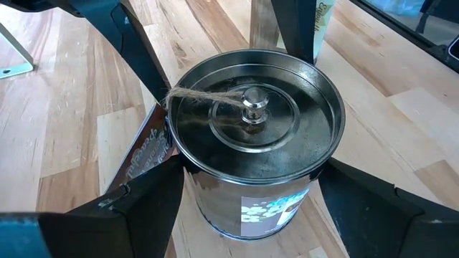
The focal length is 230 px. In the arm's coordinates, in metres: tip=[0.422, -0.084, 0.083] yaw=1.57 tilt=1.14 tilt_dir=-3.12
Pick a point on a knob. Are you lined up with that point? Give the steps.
Knob: pixel (252, 104)
Where the gripper would land if it went straight down: (252, 171)
Error right in the picture ≈ 0.001 m
Error up in the picture ≈ 0.012 m
Picture right, in the arm's axes = (cos(yaw), sin(yaw)) = (cos(1.57), sin(1.57)) = (0.001, 1.000)
Picture up, in the arm's axes = (-sin(yaw), cos(yaw)) = (-1.000, 0.001)
Move = error right × picture right + error up × picture up = 0.001 × (0.001, 1.000) + 0.012 × (-1.000, 0.001) = (-0.012, 0.001) m
Goal = tip + move = (0.422, -0.084) + (-0.012, 0.001) = (0.410, -0.083) m
Length of the move = √((-0.012)² + 0.001²) = 0.012 m
Lined up (within 0.02 m)? 0.012 < 0.02, so yes
